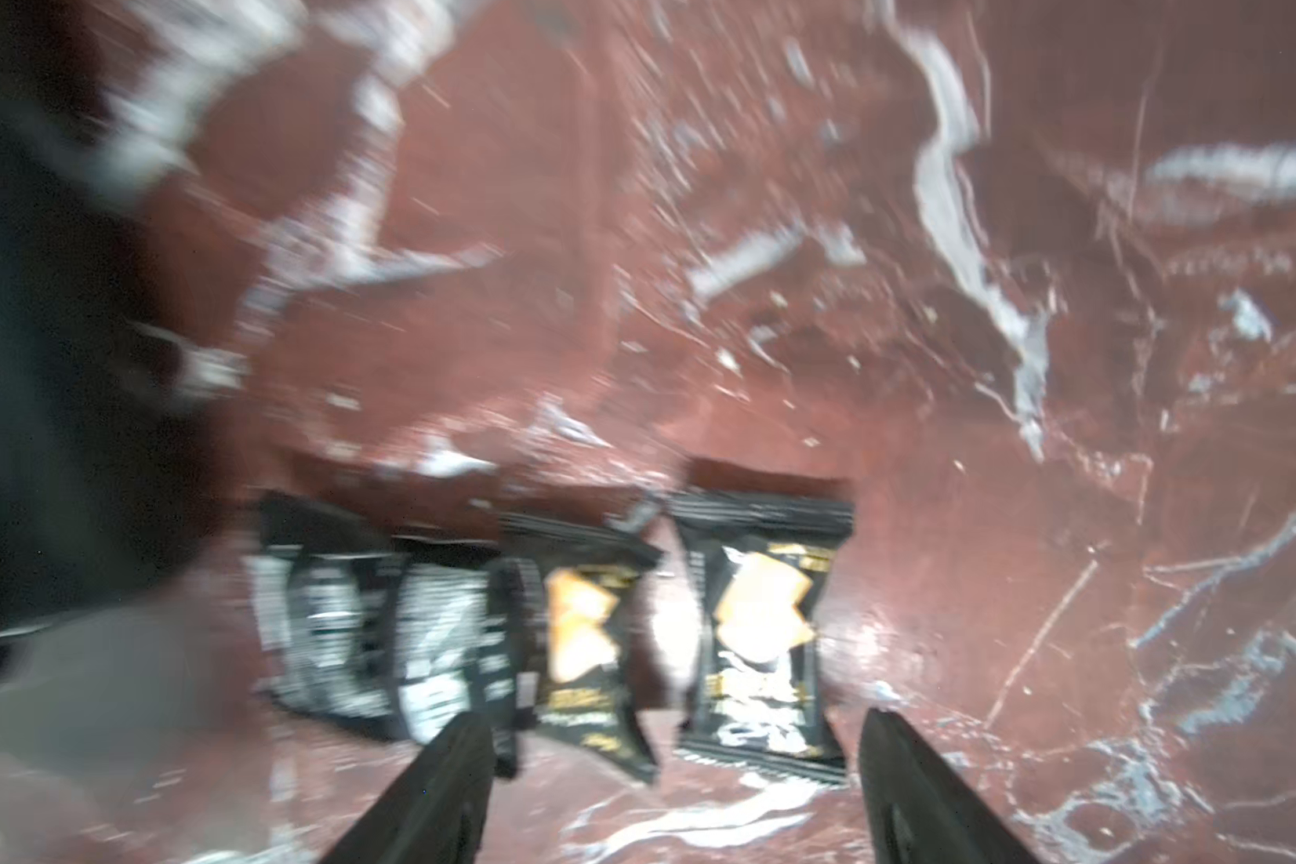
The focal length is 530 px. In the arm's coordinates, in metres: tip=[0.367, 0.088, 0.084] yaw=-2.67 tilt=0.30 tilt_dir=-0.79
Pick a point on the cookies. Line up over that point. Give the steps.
Cookies: pixel (762, 626)
Spot straight below the gripper: (697, 578)
Offset right in the picture ~ 0.020 m
Offset up in the picture ~ -0.012 m
Picture right, in the arm's axes = (cos(yaw), sin(yaw)) = (cos(-2.67), sin(-2.67)) = (-0.891, -0.454)
Picture up, in the arm's axes = (-sin(yaw), cos(yaw)) = (0.454, -0.891)
Move = offset right * picture right + offset up * picture up = 0.020 * (-0.891, -0.454) + (-0.012) * (0.454, -0.891) = (-0.023, 0.002) m
New position = tip + move = (0.367, 0.088) + (-0.023, 0.002) = (0.344, 0.090) m
Length of the move = sqrt((-0.023)**2 + 0.002**2) = 0.023 m
Lined up to begin with (within 0.02 m)? 0.023 >= 0.02, so no
